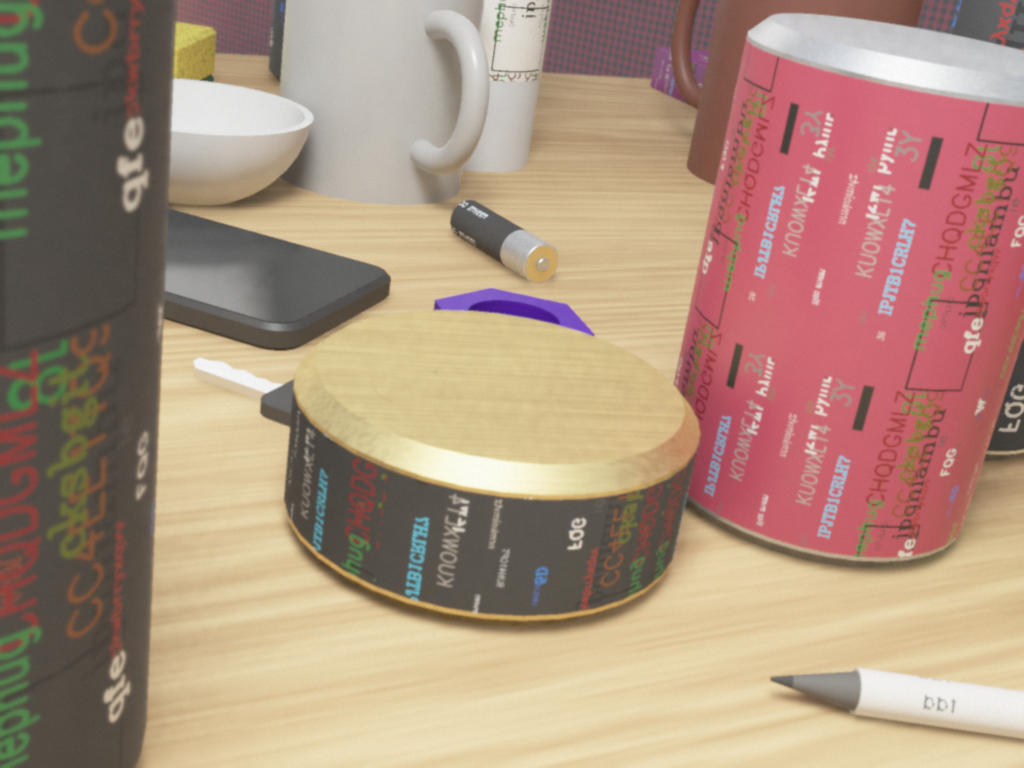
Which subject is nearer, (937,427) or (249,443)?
(937,427)

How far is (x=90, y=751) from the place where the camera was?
17.2 centimetres

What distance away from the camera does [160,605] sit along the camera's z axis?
0.782 feet

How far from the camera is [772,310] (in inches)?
10.71

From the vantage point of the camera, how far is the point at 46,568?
0.153 m

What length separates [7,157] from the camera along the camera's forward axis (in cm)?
13.0

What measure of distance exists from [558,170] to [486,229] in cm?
15.1

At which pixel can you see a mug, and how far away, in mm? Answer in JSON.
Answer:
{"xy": [386, 96], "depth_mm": 484}

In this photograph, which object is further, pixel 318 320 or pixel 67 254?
pixel 318 320

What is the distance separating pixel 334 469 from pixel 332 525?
0.038 ft

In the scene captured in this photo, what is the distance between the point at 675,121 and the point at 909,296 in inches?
19.73

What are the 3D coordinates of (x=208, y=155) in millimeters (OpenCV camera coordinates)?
(-102, -77, 437)

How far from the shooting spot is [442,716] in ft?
0.724

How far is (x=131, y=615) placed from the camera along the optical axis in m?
0.175

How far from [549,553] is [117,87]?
12.7cm

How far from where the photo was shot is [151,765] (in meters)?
0.200

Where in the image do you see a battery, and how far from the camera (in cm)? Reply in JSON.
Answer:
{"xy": [505, 241], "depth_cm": 44.3}

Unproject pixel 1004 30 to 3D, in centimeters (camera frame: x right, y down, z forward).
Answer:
(12.0, -8.6, 31.6)

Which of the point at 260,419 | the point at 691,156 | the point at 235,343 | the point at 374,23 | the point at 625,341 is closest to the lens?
the point at 260,419
